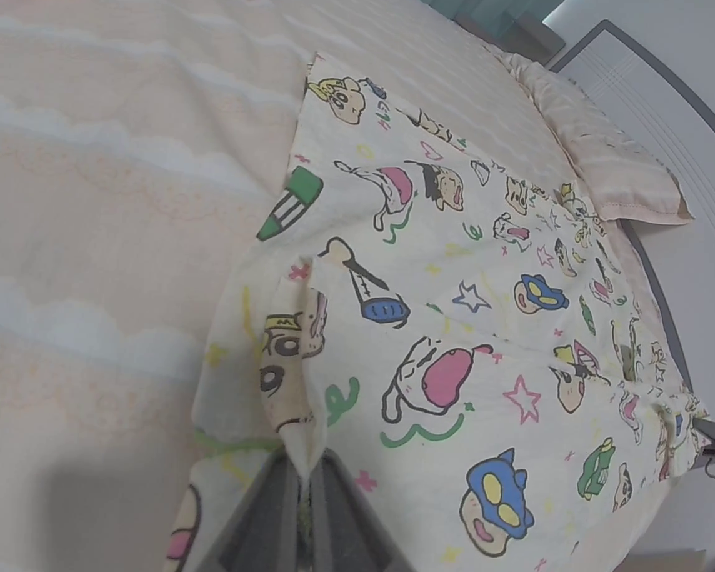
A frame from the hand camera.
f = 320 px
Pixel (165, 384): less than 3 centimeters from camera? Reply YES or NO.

NO

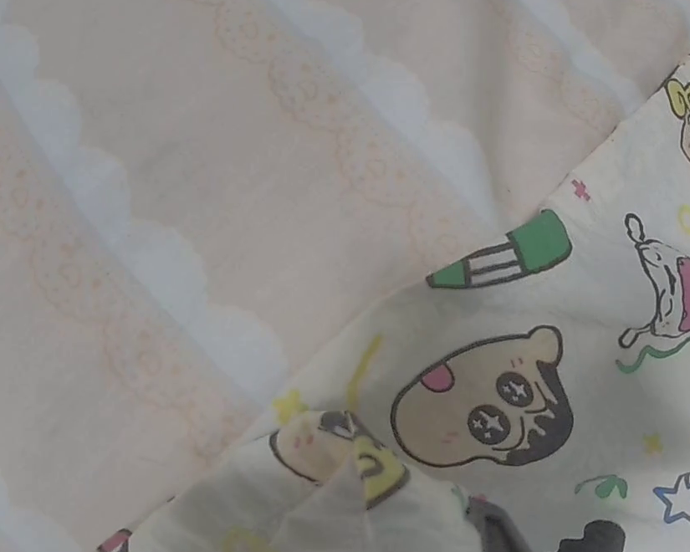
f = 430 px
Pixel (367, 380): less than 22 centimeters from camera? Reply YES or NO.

YES

